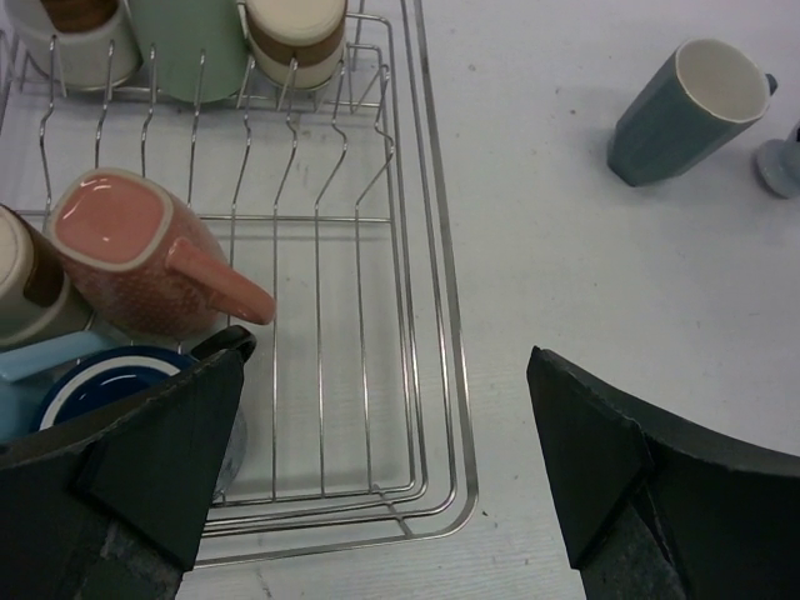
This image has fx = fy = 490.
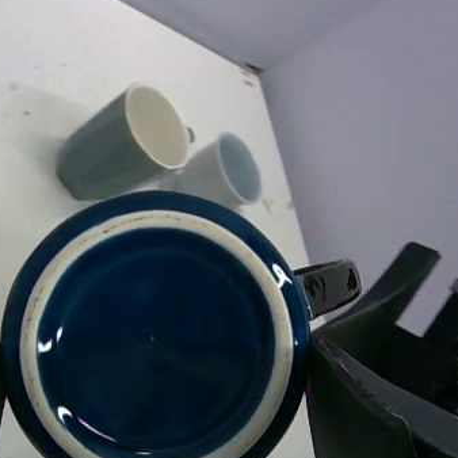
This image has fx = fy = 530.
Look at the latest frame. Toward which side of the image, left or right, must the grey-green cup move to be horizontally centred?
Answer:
right
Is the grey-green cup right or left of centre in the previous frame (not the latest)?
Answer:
right
